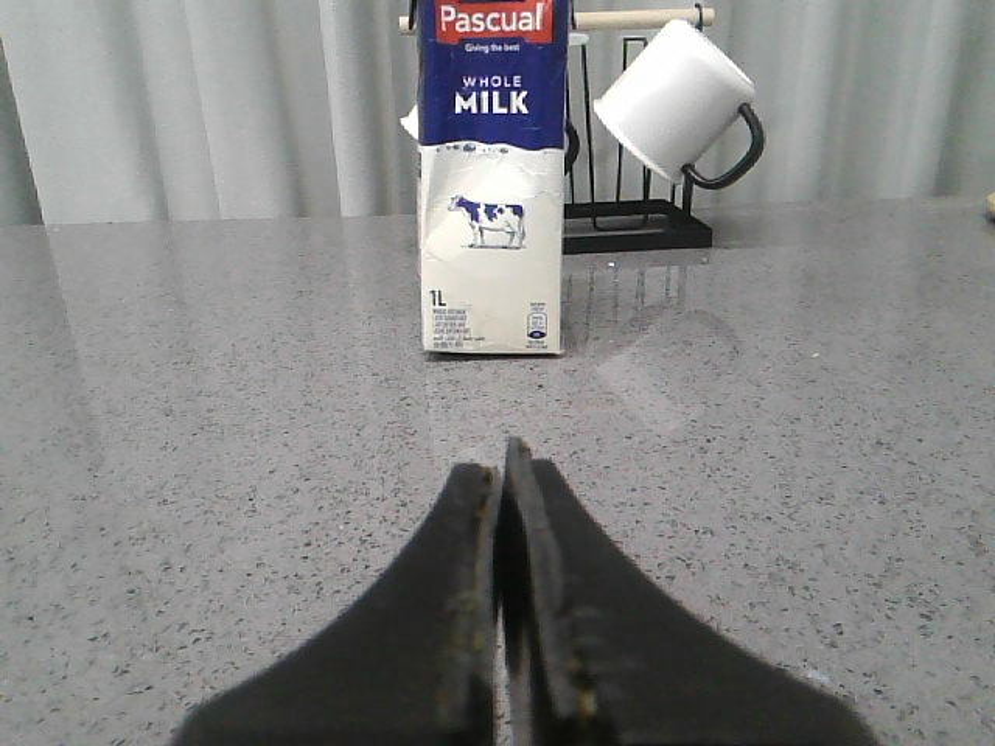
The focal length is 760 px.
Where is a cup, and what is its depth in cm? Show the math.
Pixel: (675, 100)
Edge pixels: (633, 62), (748, 168)
Size in the image = √((748 − 633)² + (168 − 62)²) = 156 px
Actual size ≈ 11.5 cm
Depth = focal length × actual size / size in the image = 760 × 11.5 / 156 = 56.0 cm
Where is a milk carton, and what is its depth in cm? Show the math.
Pixel: (492, 73)
Edge pixels: (420, 177), (563, 177)
Size in the image = 563 − 420 = 143 px
Actual size ≈ 7.1 cm
Depth = focal length × actual size / size in the image = 760 × 7.1 / 143 = 37.7 cm
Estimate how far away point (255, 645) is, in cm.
22.2
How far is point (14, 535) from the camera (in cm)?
27.6
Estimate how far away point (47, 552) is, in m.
0.266
